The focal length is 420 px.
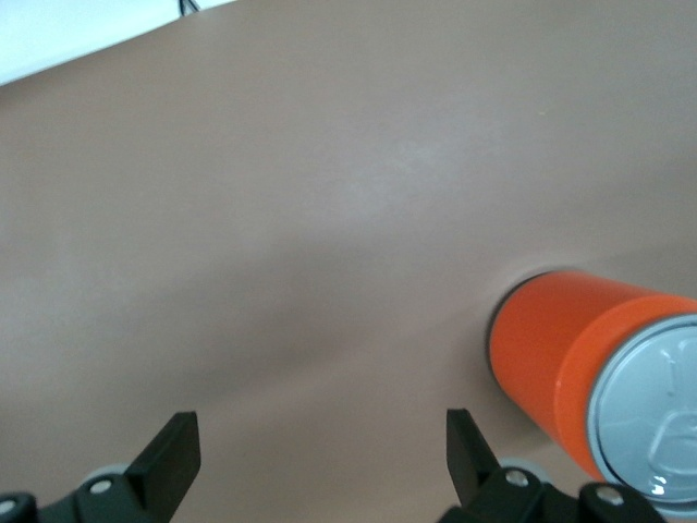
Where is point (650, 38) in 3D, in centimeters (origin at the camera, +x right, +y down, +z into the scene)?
(35.0, -26.2, 48.8)

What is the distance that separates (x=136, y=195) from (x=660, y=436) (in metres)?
0.57

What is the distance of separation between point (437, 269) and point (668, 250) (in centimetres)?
28.9

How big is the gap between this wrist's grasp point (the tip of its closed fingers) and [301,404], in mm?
388

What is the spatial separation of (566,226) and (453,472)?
45.2 cm

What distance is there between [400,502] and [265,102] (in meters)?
0.53

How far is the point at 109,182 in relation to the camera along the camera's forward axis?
49.4 cm

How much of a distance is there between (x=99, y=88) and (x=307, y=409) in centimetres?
45.5

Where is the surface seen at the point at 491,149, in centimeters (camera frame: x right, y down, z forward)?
(16.7, -13.5, 50.0)

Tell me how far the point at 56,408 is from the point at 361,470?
39.3 centimetres

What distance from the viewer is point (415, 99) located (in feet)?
1.61

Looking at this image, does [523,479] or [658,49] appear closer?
[523,479]

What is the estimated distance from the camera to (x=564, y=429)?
1.171 feet

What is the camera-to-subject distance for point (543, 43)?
0.49 meters

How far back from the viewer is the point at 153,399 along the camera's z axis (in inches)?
20.66

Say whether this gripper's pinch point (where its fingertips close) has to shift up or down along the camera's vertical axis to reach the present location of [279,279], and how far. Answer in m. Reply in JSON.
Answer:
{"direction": "up", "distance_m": 0.040}

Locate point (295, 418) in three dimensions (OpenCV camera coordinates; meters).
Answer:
(-0.070, 0.197, 0.532)

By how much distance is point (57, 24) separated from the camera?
1.548 feet

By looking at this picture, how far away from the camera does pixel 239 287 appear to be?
51.1cm

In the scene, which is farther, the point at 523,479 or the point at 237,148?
the point at 237,148

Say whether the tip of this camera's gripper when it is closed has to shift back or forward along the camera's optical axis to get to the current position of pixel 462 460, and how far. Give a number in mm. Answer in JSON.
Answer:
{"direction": "back", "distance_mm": 35}

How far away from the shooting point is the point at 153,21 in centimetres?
47.5

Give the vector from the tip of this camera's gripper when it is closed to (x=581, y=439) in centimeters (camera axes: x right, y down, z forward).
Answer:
(19.8, 8.4, 17.6)

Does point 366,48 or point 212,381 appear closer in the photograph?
point 366,48

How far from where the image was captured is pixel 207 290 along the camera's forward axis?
51.1 centimetres
